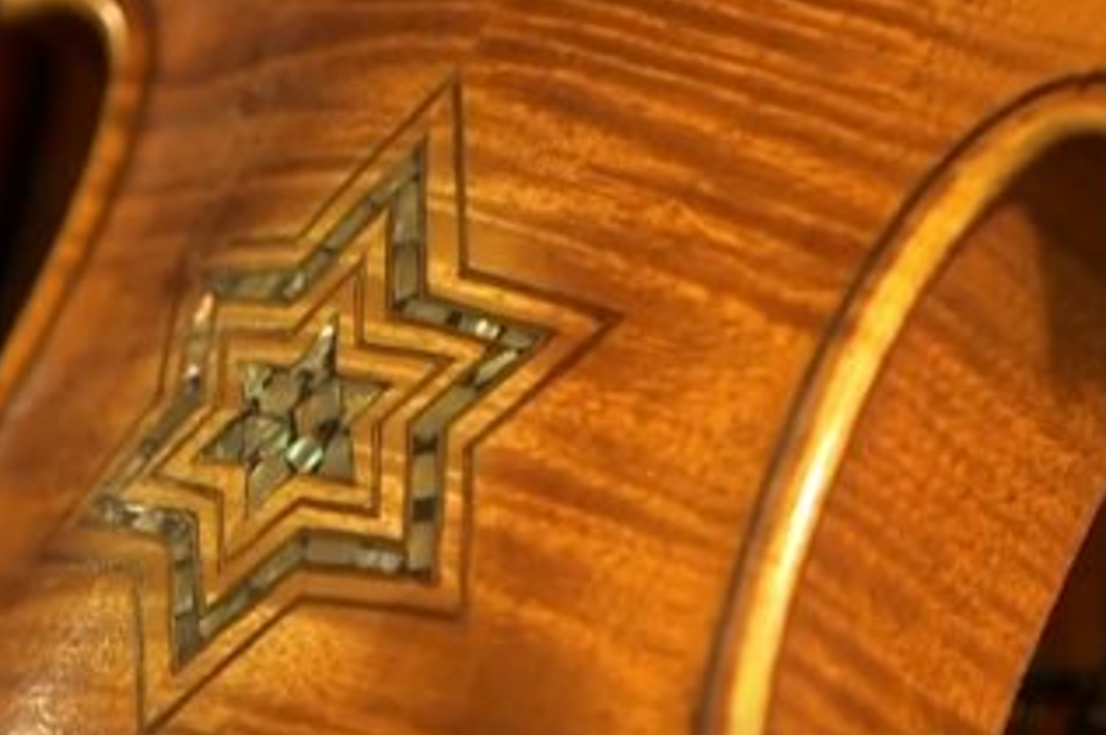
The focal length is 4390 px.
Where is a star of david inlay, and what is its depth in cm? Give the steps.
Position in the image: (327, 414)
Endpoints: (145, 715), (460, 92)
Apparent size = √((460 - 145)² + (715 - 92)²) = 698 px
True size ≈ 6.4 cm
Distance from the camera = focal length · true size / apparent size = 4390 · 6.4 / 698 = 40.3 cm
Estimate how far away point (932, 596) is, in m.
0.379
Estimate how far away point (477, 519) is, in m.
0.388
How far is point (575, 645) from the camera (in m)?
0.379
